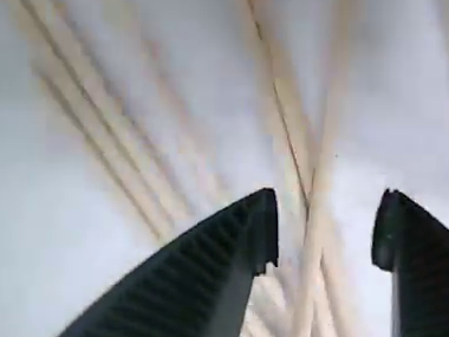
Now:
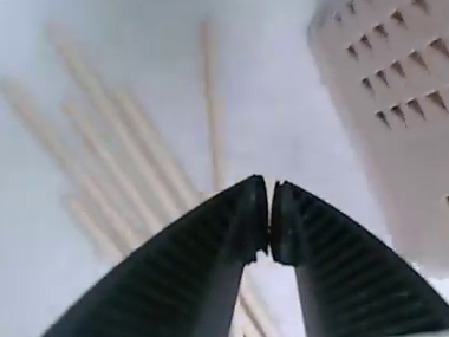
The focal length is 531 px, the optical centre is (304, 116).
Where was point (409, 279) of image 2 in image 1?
on the gripper
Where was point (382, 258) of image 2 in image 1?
on the gripper
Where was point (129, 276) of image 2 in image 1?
on the gripper
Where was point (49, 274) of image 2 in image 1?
out of view
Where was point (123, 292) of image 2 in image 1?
on the gripper
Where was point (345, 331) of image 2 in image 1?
on the gripper
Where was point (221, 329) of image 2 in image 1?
on the gripper
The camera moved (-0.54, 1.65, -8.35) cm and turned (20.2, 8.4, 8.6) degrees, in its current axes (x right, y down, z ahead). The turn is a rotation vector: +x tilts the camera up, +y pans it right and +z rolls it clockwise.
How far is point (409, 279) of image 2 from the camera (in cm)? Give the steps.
Match in image 1: it moves with the camera, so can't triangulate
Depth ≈ 9.9 cm
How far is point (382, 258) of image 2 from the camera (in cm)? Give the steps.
Match in image 1: it moves with the camera, so can't triangulate
Depth ≈ 10.5 cm
